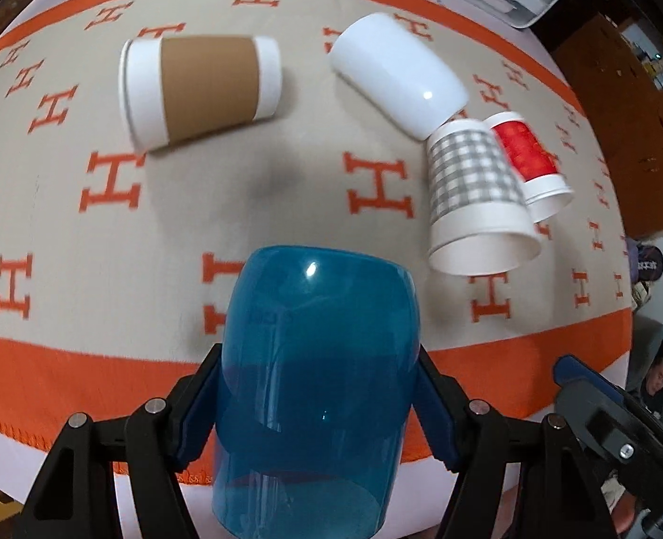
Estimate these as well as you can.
The depth of the translucent blue cup at [314, 379] is eight centimetres.
The depth of the red cup at [526, 156] is sixteen centimetres.
Between point [239, 459] and the orange-and-beige H-patterned cloth at [125, 237], the lens is nearest to point [239, 459].
In the comparison between point [259, 519] and the brown-sleeved paper cup at [202, 86], the closer to the camera is point [259, 519].
Seen from the camera, the grey checked cup at [475, 195] lies at a depth of thirteen centimetres.
The camera is separated from point [234, 94] by twelve centimetres.
Relative to the camera, point [502, 357] sits at a depth of nineteen centimetres.
Looking at the white cup at [400, 77] and point [407, 389], what sits nearer the lens is point [407, 389].
